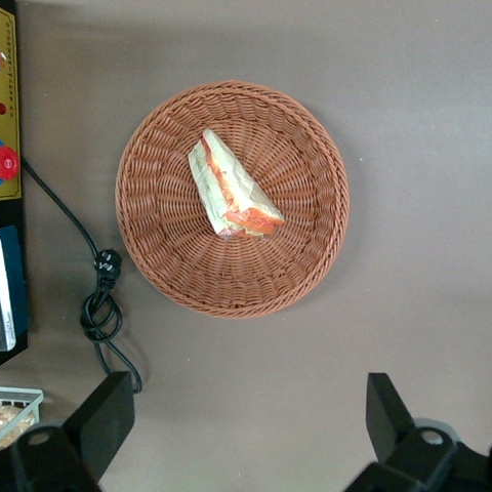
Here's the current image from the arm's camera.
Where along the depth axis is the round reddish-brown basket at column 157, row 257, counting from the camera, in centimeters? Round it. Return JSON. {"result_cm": 54}
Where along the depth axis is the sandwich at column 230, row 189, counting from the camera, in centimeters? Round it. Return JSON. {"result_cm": 44}
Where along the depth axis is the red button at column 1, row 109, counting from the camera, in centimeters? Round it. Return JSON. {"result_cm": 50}
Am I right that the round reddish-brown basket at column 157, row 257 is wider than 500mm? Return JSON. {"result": false}
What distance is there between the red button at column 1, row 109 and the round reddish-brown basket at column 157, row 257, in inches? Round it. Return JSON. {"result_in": 10}
